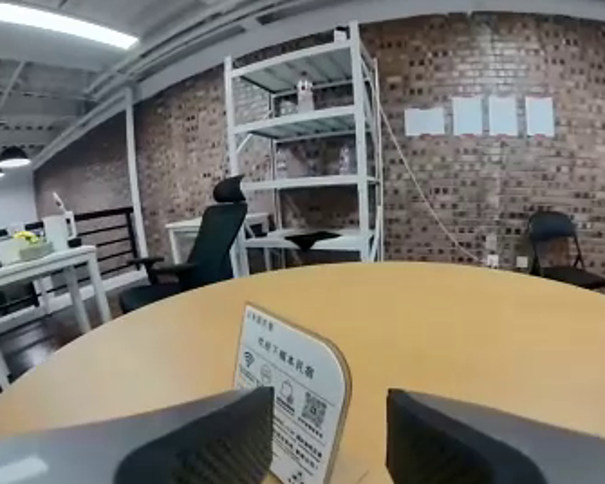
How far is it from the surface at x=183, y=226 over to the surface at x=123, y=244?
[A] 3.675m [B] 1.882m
[B]

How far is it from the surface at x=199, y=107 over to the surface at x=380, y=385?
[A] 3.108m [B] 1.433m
[A]

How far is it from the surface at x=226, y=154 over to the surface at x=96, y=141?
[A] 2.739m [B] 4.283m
[A]

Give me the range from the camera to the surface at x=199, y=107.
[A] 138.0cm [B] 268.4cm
[B]

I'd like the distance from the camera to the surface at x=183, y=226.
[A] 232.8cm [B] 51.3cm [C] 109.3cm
[A]

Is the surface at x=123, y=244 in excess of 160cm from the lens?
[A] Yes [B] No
[A]

